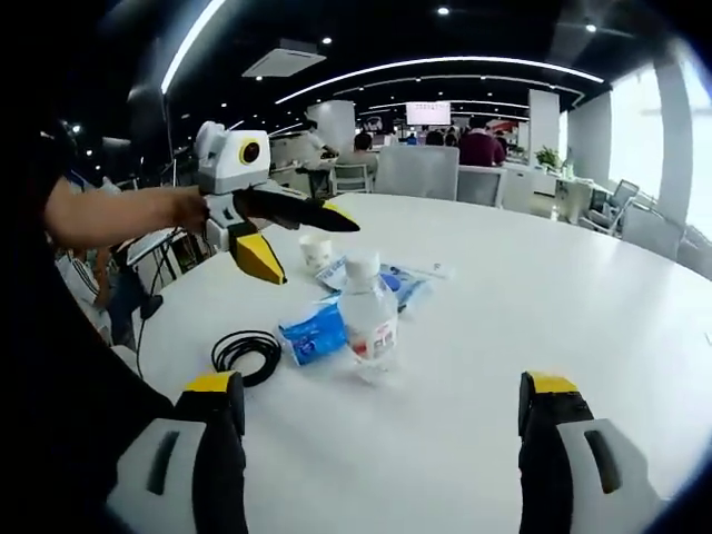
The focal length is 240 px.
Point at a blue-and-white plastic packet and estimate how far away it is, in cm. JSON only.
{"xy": [315, 336], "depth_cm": 33.6}
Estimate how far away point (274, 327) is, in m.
0.40
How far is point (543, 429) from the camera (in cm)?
6.0
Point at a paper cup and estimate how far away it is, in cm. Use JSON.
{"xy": [315, 245], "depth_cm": 49.0}
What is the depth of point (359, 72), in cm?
338.2
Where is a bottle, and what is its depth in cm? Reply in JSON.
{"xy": [367, 303], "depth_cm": 22.5}
